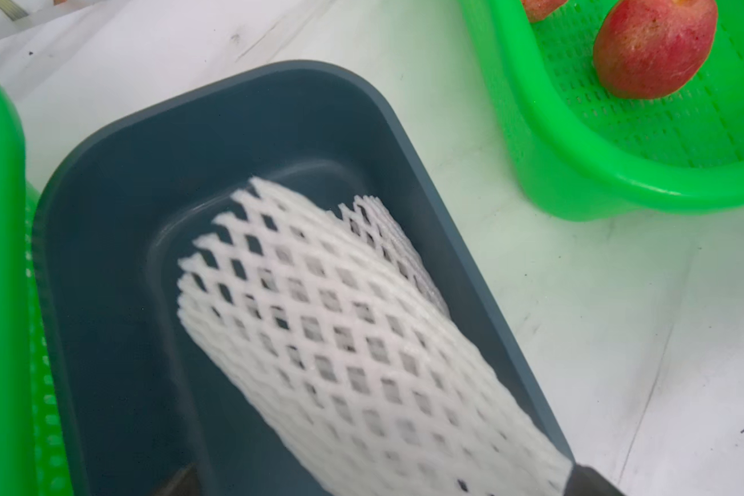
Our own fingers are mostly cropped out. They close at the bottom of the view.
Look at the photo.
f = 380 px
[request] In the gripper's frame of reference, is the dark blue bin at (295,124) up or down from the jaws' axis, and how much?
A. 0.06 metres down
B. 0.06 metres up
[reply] B. 0.06 metres up
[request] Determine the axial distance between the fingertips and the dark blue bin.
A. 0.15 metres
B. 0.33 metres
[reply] A. 0.15 metres
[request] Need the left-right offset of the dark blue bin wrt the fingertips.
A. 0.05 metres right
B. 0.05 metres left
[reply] B. 0.05 metres left
